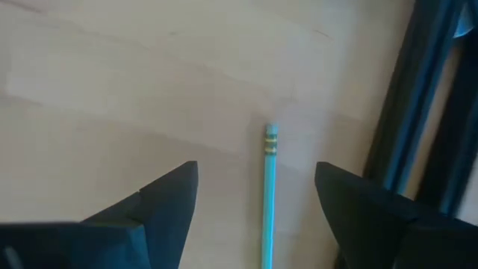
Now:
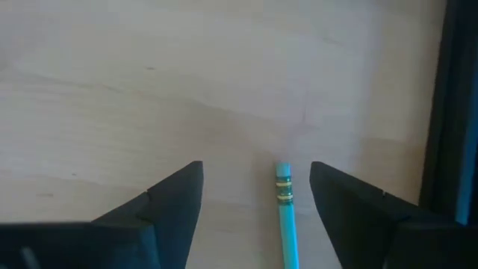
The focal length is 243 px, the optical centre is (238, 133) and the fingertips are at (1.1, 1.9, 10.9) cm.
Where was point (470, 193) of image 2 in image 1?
[397, 163]
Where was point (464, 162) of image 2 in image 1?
[398, 140]
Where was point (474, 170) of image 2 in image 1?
[402, 149]
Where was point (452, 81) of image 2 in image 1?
[402, 77]
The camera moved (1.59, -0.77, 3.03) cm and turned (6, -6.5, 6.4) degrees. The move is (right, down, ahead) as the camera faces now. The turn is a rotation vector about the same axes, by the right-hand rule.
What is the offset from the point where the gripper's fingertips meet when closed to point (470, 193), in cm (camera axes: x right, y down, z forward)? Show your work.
In image 1: (397, 163)
Lens distortion: small
Corrected for the turn = (397, 163) rotated by (-6, 6.5, -6.4) degrees = (447, 171)
Disparity in x = 447 - 470 = -23 px
Pixels from centre = 447 - 238 = 209 px
Depth = (focal length * move right - pixels from centre * move ahead) / disparity = (243 * 1.59 - 209 * 3.03) / (-23) = (386.37 - 633.27) / (-23) = -246.9 / (-23) = 10.7 cm
Right of the camera ≈ 10.4 cm
Down from the camera ≈ 2.7 cm
Offset = (right, down, depth) - fingertips = (10.4, 2.7, 10.7) - (1.1, 1.9, 10.9) = (9.3, 0.8, -0.2) cm
Is that point where the fingertips would close? no
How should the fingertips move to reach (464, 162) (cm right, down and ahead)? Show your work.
In image 1: (398, 140)
Lens distortion: small
Corrected for the turn = (398, 140) rotated by (-6, 6.5, -6.4) degrees = (443, 146)
Disparity in x = 443 - 464 = -21 px
Pixels from centre = 443 - 238 = 205 px
Depth = (focal length * move right - pixels from centre * move ahead) / disparity = (243 * 1.59 - 205 * 3.03) / (-21) = (386.37 - 621.15) / (-21) = -234.78 / (-21) = 11.2 cm
Right of the camera ≈ 10.6 cm
Down from the camera ≈ 1.4 cm
Offset = (right, down, depth) - fingertips = (10.6, 1.4, 11.2) - (1.1, 1.9, 10.9) = (9.5, -0.5, 0.3) cm
Is that point where the fingertips would close? no
